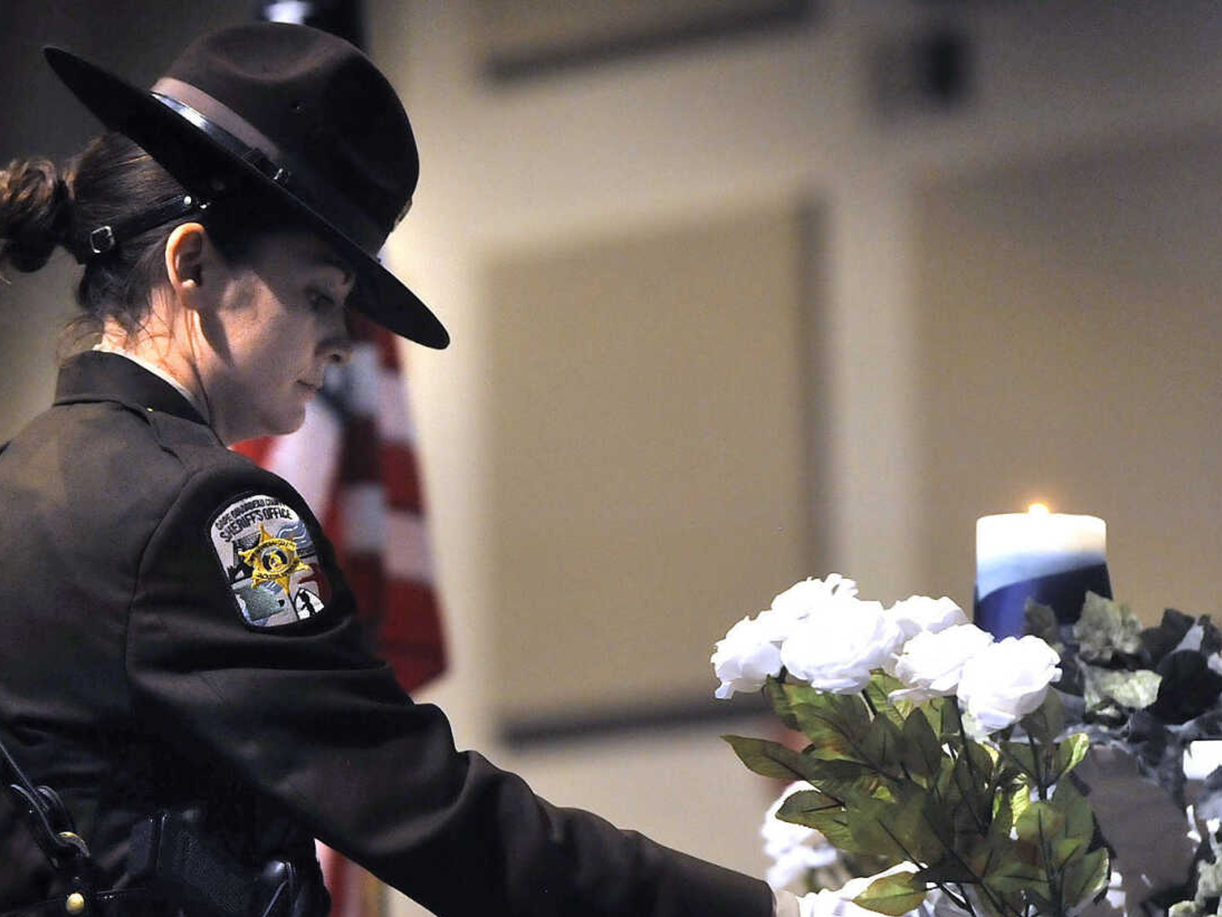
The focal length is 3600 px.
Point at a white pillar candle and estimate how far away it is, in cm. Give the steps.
Location: (1037, 545)
Endpoints: (978, 556), (1106, 533)
Size in pixels = sqrt((1106 - 978)^2 + (556 - 533)^2) = 130 px
Actual size ≈ 10.7 cm
Depth = focal length * actual size / size in pixels = 3600 * 10.7 / 130 = 296.3 cm
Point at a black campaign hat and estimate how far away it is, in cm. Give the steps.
Location: (281, 140)
Endpoints: (47, 48), (447, 331)
Size in pixels = sqrt((447 - 47)^2 + (331 - 48)^2) = 490 px
Actual size ≈ 38.5 cm
Depth = focal length * actual size / size in pixels = 3600 * 38.5 / 490 = 282.9 cm
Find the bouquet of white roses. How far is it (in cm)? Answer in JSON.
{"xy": [928, 777], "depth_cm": 271.2}
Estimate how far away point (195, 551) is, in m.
2.65
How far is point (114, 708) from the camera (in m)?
2.65
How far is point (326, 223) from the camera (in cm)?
279.1
